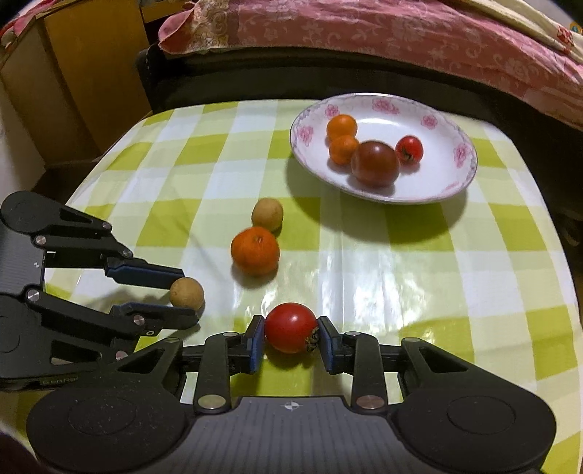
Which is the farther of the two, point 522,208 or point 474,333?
point 522,208

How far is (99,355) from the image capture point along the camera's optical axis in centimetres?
9.1

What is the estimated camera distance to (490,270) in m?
0.169

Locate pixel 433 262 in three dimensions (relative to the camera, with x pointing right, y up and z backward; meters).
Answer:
(0.107, -0.018, -0.182)

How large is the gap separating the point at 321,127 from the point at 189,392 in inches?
10.56

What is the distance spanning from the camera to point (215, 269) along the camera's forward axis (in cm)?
19.8

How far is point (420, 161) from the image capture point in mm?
240

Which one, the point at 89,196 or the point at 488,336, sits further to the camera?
the point at 89,196

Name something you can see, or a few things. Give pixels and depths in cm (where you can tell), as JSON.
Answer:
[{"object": "wooden cabinet", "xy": [84, 73]}, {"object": "red tomato", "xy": [290, 327], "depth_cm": 13.1}]

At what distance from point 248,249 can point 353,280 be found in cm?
7.5

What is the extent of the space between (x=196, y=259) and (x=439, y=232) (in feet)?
0.647

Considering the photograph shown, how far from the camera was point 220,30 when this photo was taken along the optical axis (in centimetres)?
29.7

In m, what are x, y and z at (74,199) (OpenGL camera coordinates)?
(-0.287, 0.056, -0.272)

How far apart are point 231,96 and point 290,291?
0.319 metres

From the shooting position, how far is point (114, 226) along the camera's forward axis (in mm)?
236

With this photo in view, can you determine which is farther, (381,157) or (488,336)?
(381,157)

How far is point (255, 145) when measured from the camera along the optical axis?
0.291 metres

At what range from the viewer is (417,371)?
0.062m
